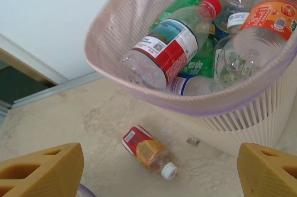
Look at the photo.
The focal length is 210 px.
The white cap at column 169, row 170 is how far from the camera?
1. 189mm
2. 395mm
2
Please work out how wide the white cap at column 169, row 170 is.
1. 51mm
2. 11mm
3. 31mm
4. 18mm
3
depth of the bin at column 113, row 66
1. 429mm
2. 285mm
2
